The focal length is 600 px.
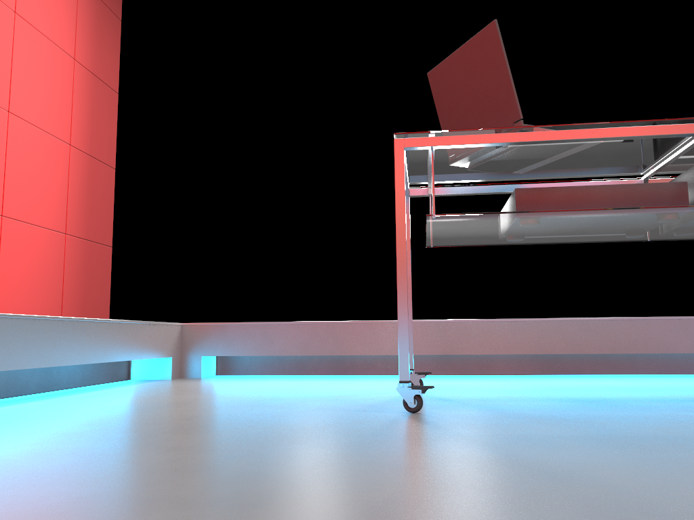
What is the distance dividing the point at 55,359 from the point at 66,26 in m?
2.27

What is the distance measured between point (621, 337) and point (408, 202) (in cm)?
120

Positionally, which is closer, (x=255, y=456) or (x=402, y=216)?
(x=255, y=456)

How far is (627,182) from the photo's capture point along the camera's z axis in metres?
1.93

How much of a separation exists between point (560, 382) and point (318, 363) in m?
1.13

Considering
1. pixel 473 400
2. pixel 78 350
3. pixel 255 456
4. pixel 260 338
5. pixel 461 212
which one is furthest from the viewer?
pixel 461 212

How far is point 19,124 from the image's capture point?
9.53 feet

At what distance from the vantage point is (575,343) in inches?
101

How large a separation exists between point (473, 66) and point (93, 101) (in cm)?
271

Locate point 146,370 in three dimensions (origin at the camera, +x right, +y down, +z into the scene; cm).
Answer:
(-90, 49, 268)

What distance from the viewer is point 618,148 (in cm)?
164

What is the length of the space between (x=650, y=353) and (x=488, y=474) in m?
2.04

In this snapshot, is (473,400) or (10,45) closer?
(473,400)

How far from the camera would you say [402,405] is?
158 centimetres

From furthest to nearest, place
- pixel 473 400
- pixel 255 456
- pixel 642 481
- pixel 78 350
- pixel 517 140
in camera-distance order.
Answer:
pixel 78 350 > pixel 473 400 > pixel 517 140 > pixel 255 456 > pixel 642 481

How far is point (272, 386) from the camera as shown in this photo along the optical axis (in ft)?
7.31

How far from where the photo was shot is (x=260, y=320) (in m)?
3.57

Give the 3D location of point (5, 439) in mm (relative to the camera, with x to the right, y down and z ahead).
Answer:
(-631, 331, 1109)

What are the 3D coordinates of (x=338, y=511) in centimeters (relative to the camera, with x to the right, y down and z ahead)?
(-1, 26, 63)

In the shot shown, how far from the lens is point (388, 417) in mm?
1355

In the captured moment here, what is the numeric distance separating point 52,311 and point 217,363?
0.94 metres

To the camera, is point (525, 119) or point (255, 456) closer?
point (255, 456)

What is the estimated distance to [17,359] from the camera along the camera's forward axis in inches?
65.5
